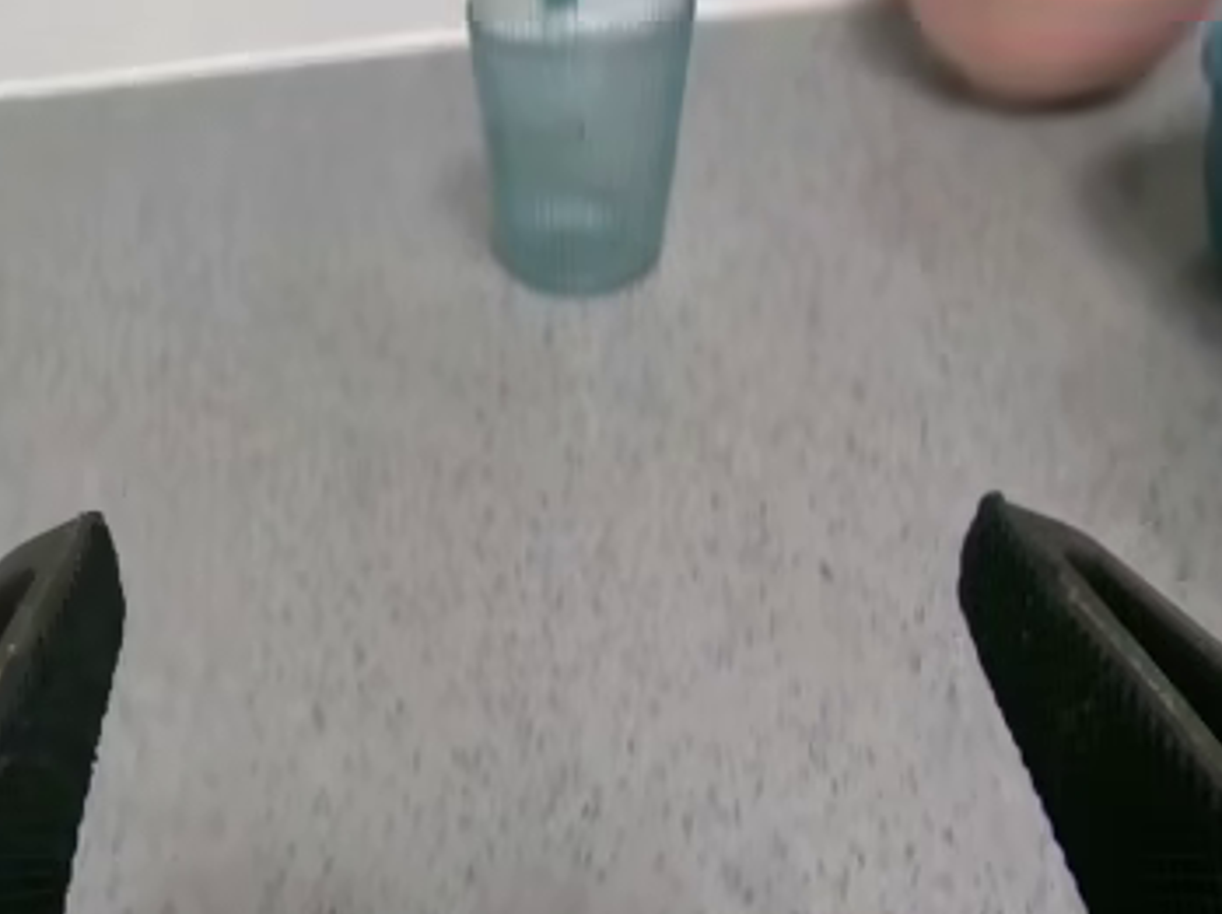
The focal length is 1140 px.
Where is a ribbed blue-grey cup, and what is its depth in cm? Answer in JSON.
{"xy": [537, 75], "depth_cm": 40.1}
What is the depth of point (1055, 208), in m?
0.490
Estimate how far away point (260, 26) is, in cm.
62.7
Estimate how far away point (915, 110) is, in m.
0.549
